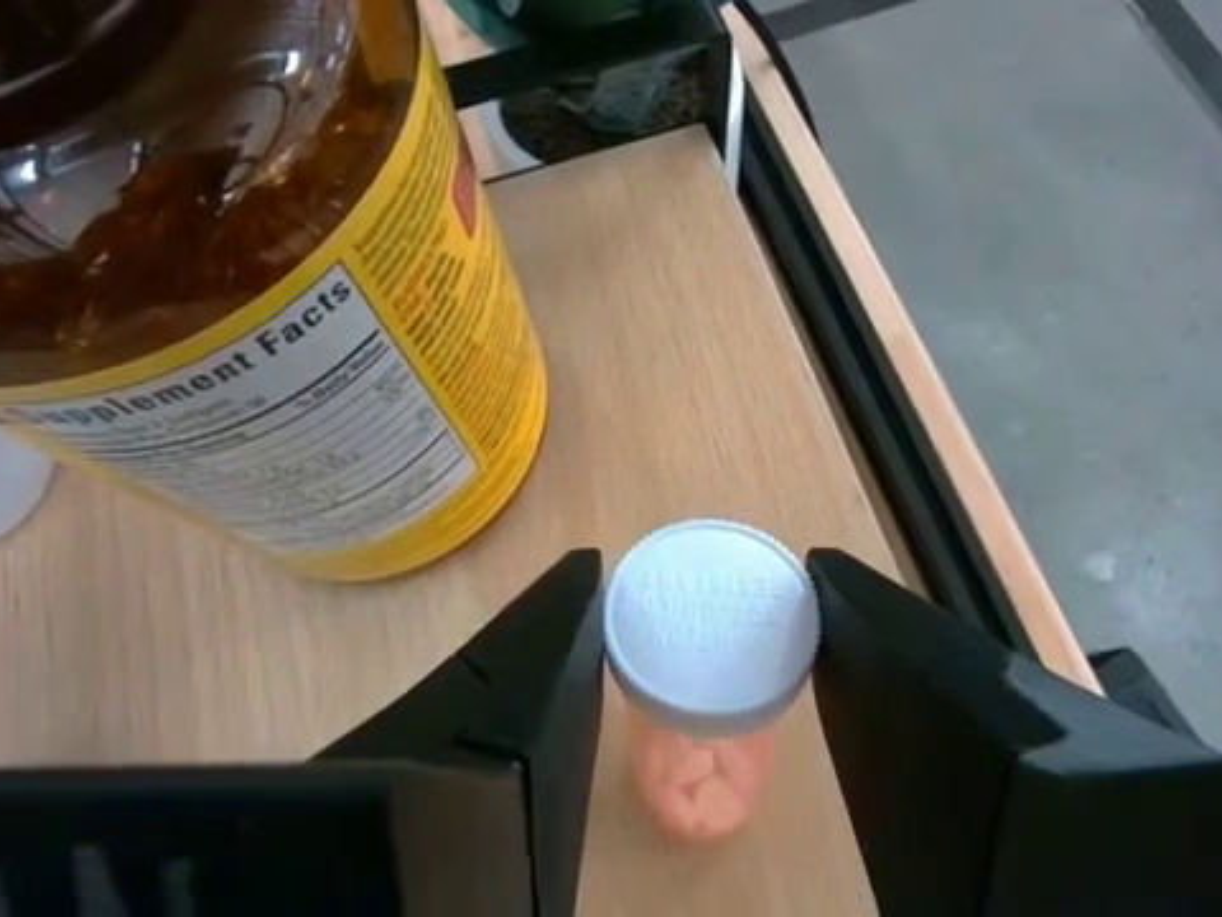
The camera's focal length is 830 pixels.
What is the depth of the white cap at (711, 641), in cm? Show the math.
Real span ≈ 2.6 cm
Edges: (711, 520), (711, 734)
Span in pixels = 734 - 520 = 214 px
Distance = focal length * real span / span in pixels = 830 * 2.6 / 214 = 10.1 cm
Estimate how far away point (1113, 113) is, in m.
1.41
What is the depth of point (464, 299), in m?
0.12
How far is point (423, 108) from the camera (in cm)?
9.5
